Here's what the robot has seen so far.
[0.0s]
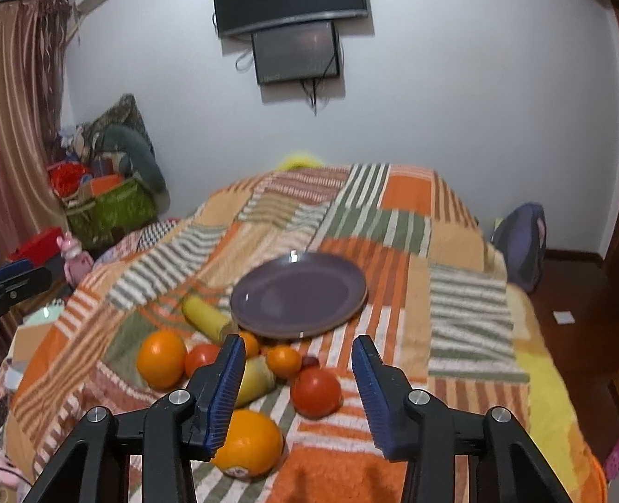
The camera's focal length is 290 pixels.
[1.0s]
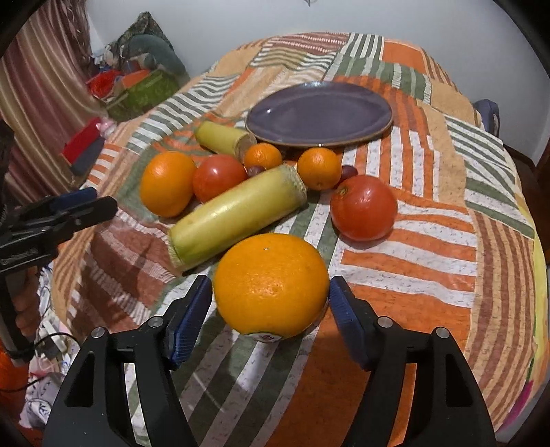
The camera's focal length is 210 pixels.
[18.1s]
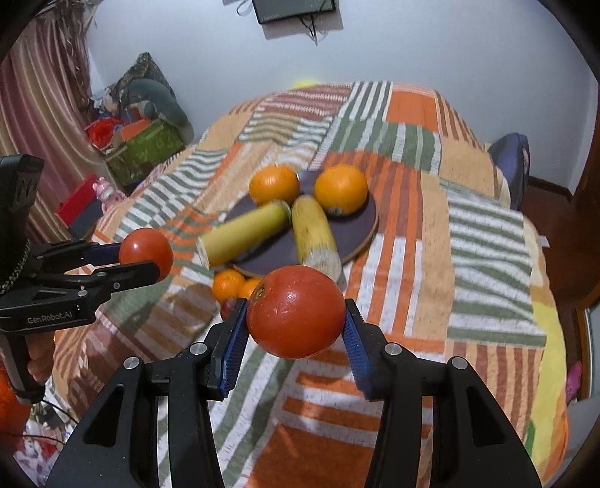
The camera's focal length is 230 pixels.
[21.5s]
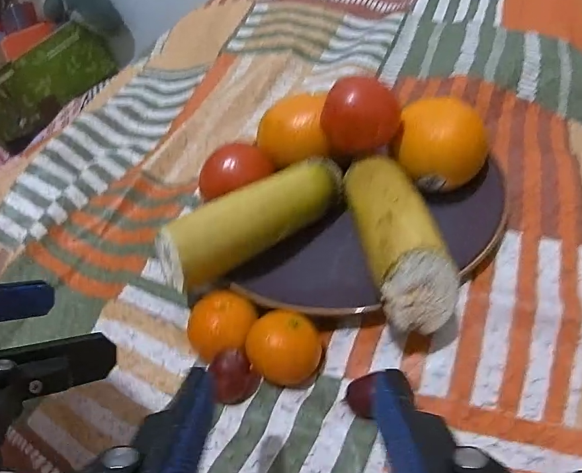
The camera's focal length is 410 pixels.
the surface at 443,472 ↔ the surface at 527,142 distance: 11.0 inches
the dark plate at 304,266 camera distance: 8.9 inches
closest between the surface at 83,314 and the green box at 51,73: the surface at 83,314
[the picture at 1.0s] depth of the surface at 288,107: 10.6 inches
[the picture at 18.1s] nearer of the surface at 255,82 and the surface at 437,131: the surface at 437,131
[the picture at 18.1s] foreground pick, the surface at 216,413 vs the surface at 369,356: the surface at 369,356
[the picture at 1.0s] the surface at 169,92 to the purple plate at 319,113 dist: 61.5 inches
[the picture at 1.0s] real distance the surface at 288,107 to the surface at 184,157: 6.8 inches
